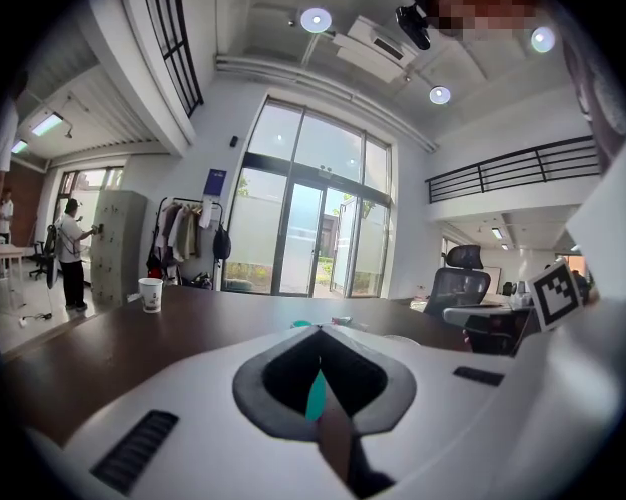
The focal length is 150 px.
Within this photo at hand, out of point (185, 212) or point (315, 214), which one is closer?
point (185, 212)

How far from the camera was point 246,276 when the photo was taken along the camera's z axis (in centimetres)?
253.8

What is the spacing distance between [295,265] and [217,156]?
235.7 centimetres

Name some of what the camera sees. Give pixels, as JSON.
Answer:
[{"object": "teal container", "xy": [316, 394]}]

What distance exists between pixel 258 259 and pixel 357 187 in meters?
2.502

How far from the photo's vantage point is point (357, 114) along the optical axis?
2.766 meters

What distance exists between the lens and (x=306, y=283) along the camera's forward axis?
112.87 inches

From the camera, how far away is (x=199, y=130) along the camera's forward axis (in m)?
1.884

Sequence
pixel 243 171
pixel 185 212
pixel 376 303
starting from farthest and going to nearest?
1. pixel 243 171
2. pixel 185 212
3. pixel 376 303

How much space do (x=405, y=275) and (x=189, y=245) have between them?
416.3 centimetres

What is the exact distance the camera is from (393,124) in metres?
2.852

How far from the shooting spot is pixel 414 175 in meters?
3.300

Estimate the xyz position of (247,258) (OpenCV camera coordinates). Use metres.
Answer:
(-1.141, 0.149, 2.533)

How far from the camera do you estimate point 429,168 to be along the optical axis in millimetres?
3402

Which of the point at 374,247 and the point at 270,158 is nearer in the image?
the point at 270,158

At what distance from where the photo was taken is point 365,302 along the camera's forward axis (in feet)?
2.517

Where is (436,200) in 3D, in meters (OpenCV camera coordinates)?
(3.266, -1.327, 3.233)

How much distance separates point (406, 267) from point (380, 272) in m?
0.657
